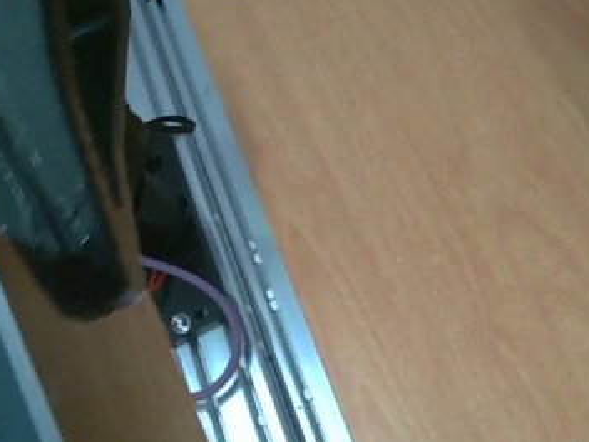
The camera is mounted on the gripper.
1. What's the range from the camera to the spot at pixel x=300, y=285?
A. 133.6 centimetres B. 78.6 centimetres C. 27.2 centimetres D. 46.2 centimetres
D.
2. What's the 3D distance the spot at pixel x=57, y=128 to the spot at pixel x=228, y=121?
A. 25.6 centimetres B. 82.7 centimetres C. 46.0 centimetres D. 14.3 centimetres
C.
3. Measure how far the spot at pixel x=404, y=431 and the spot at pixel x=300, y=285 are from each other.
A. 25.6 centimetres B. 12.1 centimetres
B.
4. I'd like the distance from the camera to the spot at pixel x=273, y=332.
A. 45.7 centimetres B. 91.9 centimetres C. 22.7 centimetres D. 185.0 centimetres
A.
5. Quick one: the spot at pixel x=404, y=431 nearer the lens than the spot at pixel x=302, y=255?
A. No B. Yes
B.
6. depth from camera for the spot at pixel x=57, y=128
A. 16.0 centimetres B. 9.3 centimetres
B.
